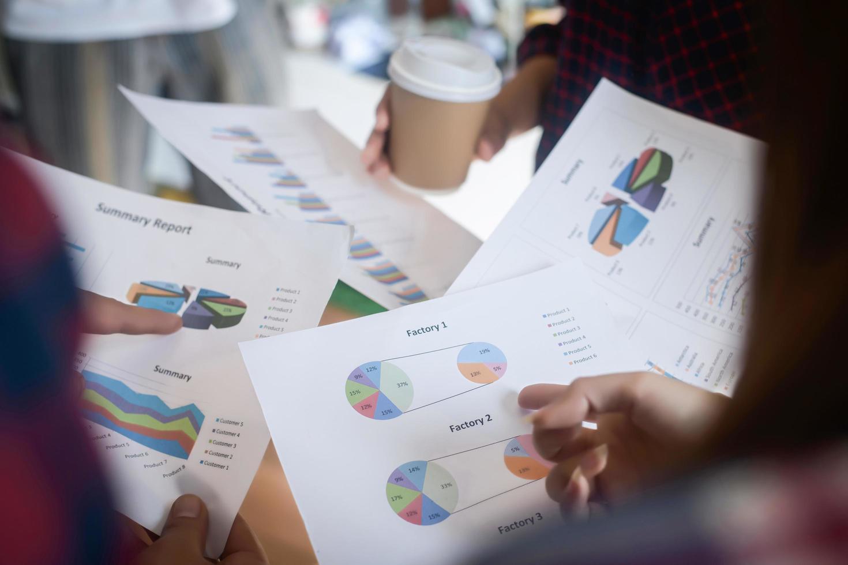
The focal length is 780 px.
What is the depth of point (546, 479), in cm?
46.9
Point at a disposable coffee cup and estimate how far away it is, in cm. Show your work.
Pixel: (438, 110)
Edges: (424, 188), (449, 39)
Apparent size = sqrt((449 - 424)**2 + (188 - 39)**2) = 151 px
Physical size ~ 12.3 cm
Depth = focal length * physical size / apparent size = 780 * 12.3 / 151 = 63.5 cm
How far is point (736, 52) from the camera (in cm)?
66.5
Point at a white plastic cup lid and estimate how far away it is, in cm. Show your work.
Pixel: (445, 70)
Edges: (389, 60), (501, 79)
Apparent size = sqrt((501 - 389)**2 + (79 - 60)**2) = 114 px
Physical size ~ 8.9 cm
Depth = focal length * physical size / apparent size = 780 * 8.9 / 114 = 60.9 cm
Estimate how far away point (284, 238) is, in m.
0.580
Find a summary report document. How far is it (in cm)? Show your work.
Pixel: (191, 366)
Edges: (185, 204), (209, 553)
Apparent size = sqrt((209 - 185)**2 + (553 - 204)**2) = 350 px
Physical size ~ 24.3 cm
Depth = focal length * physical size / apparent size = 780 * 24.3 / 350 = 54.2 cm
